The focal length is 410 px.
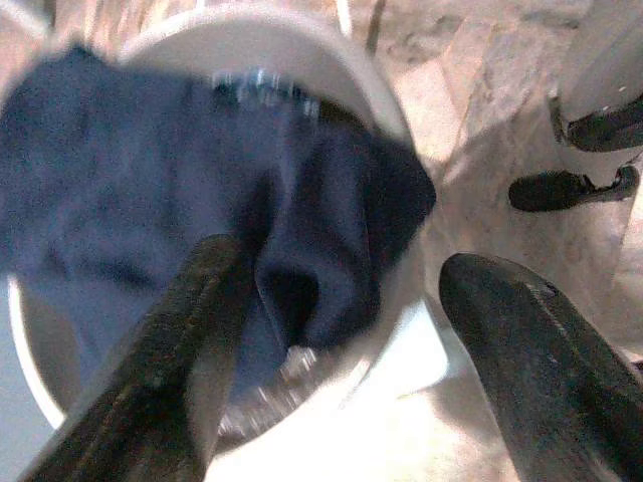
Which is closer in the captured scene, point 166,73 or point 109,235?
point 109,235

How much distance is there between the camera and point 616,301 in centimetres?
63.5

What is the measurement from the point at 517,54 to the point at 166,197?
82.7 centimetres

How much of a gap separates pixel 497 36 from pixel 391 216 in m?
0.823

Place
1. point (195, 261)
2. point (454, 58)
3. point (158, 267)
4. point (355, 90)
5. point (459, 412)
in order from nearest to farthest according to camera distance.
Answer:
point (195, 261), point (158, 267), point (355, 90), point (459, 412), point (454, 58)

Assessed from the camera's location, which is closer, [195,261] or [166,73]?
[195,261]

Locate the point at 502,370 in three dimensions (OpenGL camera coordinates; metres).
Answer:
(0.033, -0.024, -0.074)

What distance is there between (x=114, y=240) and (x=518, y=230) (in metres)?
0.684

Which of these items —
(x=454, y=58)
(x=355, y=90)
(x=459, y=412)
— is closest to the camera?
(x=355, y=90)

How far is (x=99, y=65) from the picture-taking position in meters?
0.291

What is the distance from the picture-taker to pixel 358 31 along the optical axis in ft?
3.089

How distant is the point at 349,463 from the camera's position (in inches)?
28.89

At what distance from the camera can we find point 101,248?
0.637 feet

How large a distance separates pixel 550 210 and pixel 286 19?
1.985 feet

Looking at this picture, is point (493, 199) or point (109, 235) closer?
point (109, 235)

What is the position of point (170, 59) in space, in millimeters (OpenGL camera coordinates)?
(-129, 154, -339)

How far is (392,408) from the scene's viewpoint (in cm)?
72.4

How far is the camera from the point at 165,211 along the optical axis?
0.595 ft

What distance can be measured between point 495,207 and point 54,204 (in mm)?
692

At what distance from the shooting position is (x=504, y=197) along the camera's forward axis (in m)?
0.732

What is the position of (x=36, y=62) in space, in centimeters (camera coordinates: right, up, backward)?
(-21.1, 13.2, -29.5)

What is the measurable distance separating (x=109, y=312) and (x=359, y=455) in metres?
0.671

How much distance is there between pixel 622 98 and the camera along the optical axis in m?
0.339
